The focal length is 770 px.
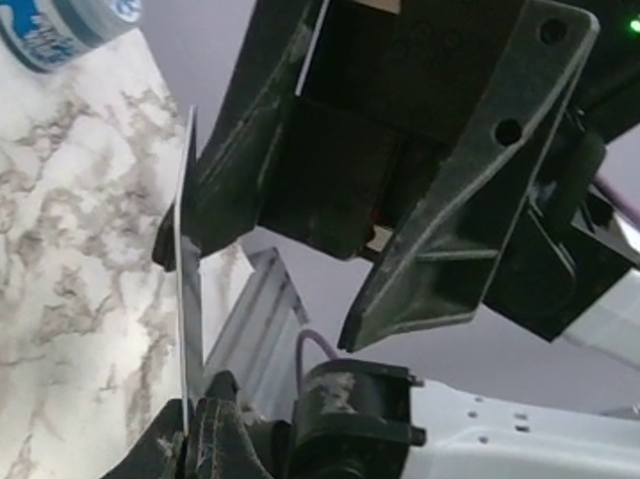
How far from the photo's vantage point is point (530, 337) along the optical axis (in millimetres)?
767

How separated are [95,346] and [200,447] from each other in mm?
359

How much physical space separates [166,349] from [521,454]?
24.2 centimetres

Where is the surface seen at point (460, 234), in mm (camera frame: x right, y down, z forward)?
(44, -1, 253)

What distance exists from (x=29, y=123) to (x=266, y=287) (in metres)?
0.33

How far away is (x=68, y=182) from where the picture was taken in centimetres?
47.7

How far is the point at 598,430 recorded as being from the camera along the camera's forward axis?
18.48 inches

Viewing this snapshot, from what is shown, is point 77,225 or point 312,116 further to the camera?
point 77,225

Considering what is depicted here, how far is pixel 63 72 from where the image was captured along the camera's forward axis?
516 millimetres

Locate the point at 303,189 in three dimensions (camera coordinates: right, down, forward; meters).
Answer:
(-0.007, -0.017, 0.283)

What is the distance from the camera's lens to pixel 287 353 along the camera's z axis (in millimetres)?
741

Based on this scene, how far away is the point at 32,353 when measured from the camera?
39.0cm

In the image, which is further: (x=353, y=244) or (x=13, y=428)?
(x=13, y=428)

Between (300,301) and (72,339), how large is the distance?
0.39 metres

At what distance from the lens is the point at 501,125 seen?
23.9 cm

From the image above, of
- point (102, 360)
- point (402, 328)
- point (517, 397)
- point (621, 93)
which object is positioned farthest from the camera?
point (517, 397)

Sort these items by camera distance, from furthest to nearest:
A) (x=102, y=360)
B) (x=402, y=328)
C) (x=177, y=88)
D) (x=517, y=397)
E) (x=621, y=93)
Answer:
(x=517, y=397) → (x=177, y=88) → (x=102, y=360) → (x=621, y=93) → (x=402, y=328)

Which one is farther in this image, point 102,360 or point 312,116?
point 102,360

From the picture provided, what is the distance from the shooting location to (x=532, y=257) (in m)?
0.35

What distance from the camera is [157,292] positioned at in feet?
1.79

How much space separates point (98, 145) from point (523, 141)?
1.192ft

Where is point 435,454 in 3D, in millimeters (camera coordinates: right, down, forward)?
(66, 124, 442)

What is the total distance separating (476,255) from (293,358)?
20.34 inches
